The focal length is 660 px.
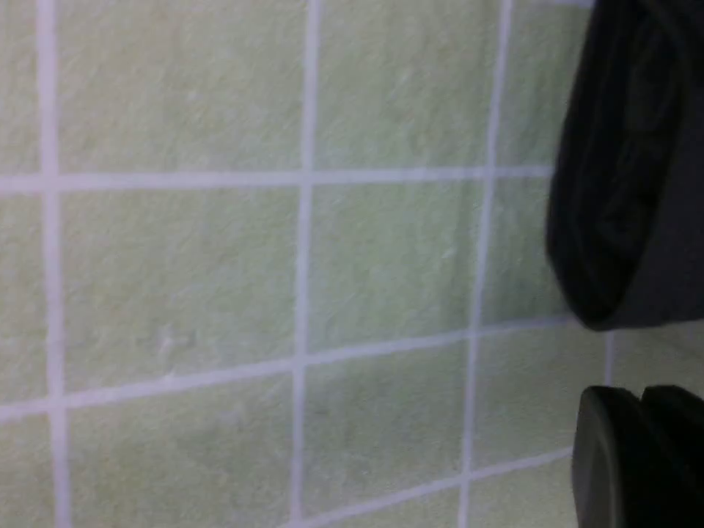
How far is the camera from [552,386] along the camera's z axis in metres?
0.18

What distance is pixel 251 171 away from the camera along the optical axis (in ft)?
0.44

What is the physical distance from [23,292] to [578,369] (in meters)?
0.14

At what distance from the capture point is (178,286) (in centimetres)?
13.2

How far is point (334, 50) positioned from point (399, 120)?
0.02 m

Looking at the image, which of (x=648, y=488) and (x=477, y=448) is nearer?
(x=648, y=488)

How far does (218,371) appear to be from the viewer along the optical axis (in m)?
0.14

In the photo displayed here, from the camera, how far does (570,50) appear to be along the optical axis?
161 mm

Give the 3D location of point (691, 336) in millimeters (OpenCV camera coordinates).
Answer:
(107, 23, 205)

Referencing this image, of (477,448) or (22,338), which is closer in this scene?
(22,338)

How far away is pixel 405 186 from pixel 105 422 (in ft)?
0.26

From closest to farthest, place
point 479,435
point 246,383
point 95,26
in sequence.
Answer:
point 95,26 < point 246,383 < point 479,435

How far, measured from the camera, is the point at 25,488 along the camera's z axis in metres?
0.13

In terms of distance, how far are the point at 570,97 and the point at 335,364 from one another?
0.09 m

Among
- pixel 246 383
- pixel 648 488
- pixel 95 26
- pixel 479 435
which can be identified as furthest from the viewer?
pixel 479 435

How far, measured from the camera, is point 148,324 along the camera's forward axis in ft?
0.43

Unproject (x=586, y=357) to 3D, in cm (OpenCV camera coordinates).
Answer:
(6.7, 2.7, 18.7)

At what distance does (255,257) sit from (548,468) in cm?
11.0

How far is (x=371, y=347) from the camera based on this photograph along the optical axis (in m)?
0.15

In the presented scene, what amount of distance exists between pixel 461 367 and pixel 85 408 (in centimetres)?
8.7

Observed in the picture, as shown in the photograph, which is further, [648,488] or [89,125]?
[89,125]

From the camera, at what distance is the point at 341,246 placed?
0.476ft

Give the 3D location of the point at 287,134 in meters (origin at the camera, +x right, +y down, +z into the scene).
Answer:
(-0.013, -0.026, 0.135)
